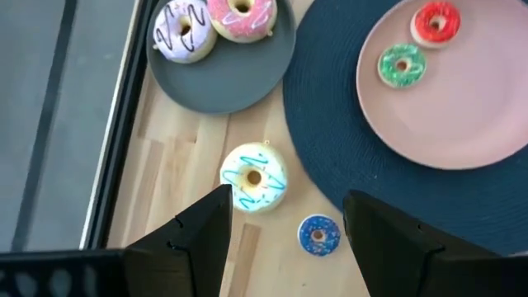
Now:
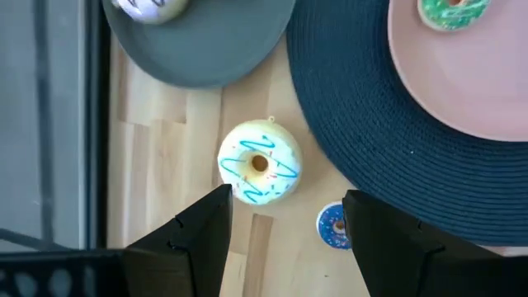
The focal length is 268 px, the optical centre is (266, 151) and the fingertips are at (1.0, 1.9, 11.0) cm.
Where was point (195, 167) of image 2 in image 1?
[198, 181]
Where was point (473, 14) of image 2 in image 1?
[414, 77]
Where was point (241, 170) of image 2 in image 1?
[238, 181]
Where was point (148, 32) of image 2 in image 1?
[177, 70]
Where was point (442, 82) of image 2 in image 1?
[397, 123]
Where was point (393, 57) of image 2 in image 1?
[360, 102]
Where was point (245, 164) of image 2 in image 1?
[242, 177]
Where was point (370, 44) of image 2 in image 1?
[343, 93]
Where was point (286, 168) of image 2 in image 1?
[276, 181]
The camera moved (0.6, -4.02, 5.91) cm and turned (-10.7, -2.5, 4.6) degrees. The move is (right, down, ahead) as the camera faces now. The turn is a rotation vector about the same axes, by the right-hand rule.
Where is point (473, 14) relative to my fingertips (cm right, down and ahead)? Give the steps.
In image 1: (414, 77)
Lens distortion: small
With the camera's turn undone = (414, 77) rotated by (10.7, 2.5, -4.6) degrees = (433, 3)
Disparity in x = 433 - 473 = -40 px
Pixels from centre = 433 - 266 = 167 px
Depth = (focal length × move right - pixels from centre × move ahead) / disparity = (268 × 0.6 - 167 × 5.91) / (-40) = (160.8 - 986.97) / (-40) = -826.17 / (-40) = 20.7 cm
Right of the camera ≈ 16.3 cm
Down from the camera ≈ -10.8 cm
From the fingertips = (right, down, depth) - fingertips = (16.3, -10.8, 20.7) - (1.0, 1.9, 11.0) = (15.3, -12.7, 9.7) cm
Would closing now pinch that exact spot? no
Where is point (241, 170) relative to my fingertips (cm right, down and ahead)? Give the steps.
In image 1: (238, 181)
Lens distortion: small
With the camera's turn undone = (238, 181) rotated by (10.7, 2.5, -4.6) degrees = (250, 132)
Disparity in y = 132 - 170 = -38 px
Pixels from centre = 132 - 151 = -19 px
Depth = (focal length × move down - pixels from centre × move ahead) / disparity = (268 × (-4.02) - (-19) × 5.91) / (-38) = (-1077.36 - (-112.29)) / (-38) = -965.07 / (-38) = 25.4 cm
Right of the camera = (x - centre x) × depth / focal length = (241 - 266) × 25.4 / 268 = -2.4 cm
Down from the camera = (y - centre y) × depth / focal length = (170 - 151) × 25.4 / 268 = 1.8 cm
From the fingertips = (right, down, depth) - fingertips = (-2.4, 1.8, 25.4) - (1.0, 1.9, 11.0) = (-3.4, -0.1, 14.4) cm
Would closing now pinch that exact spot? no
